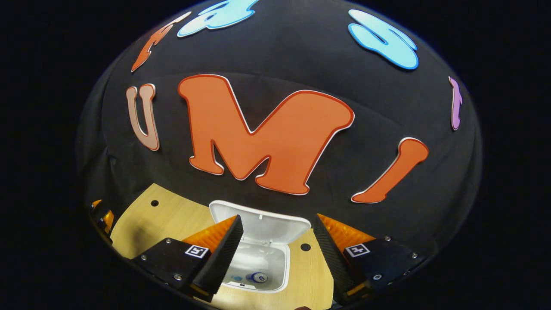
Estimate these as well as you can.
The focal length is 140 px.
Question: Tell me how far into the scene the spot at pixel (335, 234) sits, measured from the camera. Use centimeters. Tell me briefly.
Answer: 9cm.

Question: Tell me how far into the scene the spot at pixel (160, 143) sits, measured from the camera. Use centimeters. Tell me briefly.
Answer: 31cm.

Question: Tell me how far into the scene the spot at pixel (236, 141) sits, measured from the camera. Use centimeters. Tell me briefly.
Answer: 27cm.

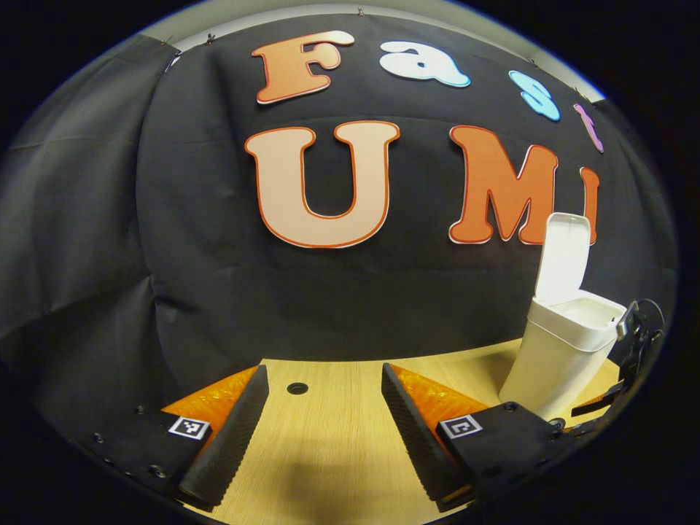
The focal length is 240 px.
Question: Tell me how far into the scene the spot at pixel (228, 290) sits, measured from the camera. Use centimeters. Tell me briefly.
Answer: 56cm.

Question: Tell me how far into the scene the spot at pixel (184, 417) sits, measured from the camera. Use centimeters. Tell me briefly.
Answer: 6cm.

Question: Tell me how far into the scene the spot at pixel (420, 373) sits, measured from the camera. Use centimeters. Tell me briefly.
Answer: 59cm.

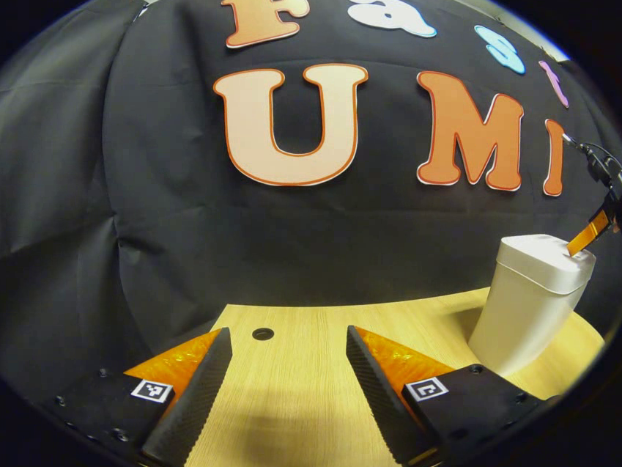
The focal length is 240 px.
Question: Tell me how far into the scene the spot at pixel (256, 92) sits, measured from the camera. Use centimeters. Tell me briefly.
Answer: 44cm.

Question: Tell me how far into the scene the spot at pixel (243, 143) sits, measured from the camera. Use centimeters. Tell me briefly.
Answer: 49cm.

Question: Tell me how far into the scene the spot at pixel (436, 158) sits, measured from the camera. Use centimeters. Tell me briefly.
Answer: 47cm.

